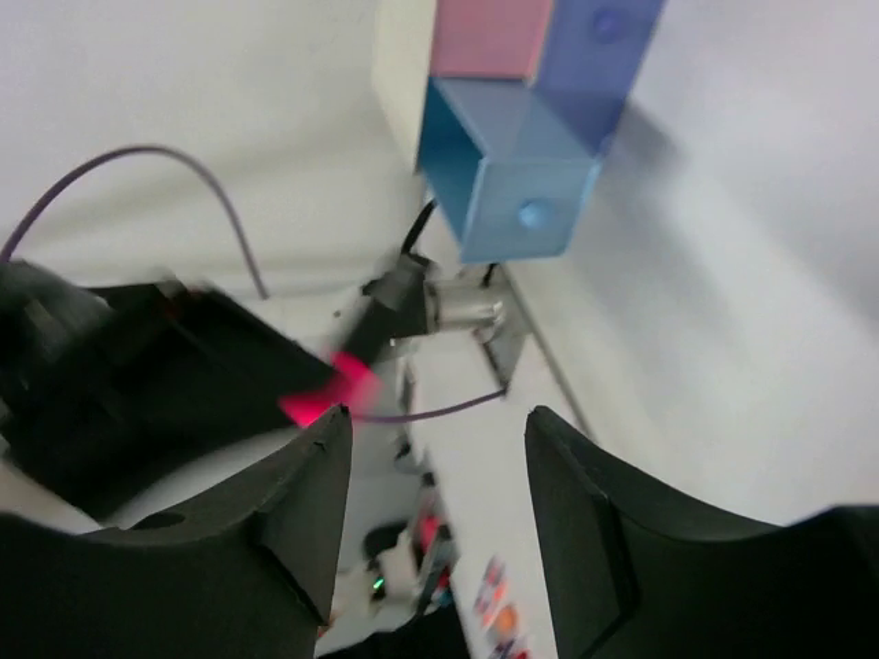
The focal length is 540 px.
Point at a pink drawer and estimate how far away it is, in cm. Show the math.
Position in the image: (488, 35)
Endpoints: (433, 39), (543, 39)
Size in pixels = 543 - 433 = 110 px
Physical size ≈ 7.5 cm
Distance from the camera = focal length × physical size / size in pixels = 540 × 7.5 / 110 = 36.8 cm
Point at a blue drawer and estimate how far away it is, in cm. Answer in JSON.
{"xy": [508, 172], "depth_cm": 30.3}
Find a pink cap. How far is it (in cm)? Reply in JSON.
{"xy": [319, 396], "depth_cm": 22.7}
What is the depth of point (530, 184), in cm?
31.5
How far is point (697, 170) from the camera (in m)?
0.35
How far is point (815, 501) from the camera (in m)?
0.29
